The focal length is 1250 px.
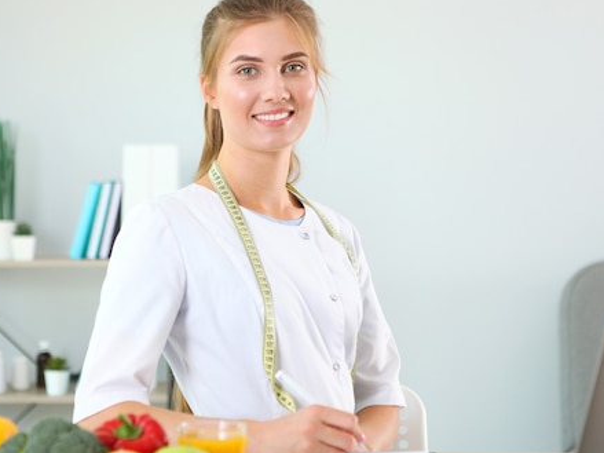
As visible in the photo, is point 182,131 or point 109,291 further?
point 182,131

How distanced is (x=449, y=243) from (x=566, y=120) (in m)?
0.58

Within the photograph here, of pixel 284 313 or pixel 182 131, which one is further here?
pixel 182 131

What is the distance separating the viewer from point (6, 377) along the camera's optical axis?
4.33m

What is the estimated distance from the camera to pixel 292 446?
1581 millimetres

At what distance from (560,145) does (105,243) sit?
1.59 meters

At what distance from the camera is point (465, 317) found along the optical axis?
435 centimetres

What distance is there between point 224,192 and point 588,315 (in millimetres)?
2366

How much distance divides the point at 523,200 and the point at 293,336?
2.49 meters

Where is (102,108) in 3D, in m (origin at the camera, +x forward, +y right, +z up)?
(4.40, -0.70, 0.41)

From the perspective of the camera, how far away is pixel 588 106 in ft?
14.2

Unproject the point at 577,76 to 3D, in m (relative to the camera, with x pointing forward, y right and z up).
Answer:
(4.34, 0.95, 0.52)

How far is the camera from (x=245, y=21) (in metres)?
2.12

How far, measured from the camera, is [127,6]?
14.4ft

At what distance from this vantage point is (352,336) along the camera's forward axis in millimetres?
2129

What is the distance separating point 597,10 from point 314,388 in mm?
2727

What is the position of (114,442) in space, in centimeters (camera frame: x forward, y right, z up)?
(134, -20, -23)

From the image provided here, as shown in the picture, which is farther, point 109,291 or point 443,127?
point 443,127

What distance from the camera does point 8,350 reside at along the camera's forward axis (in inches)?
174

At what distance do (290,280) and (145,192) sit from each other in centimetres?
208

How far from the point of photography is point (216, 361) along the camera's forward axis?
1964mm
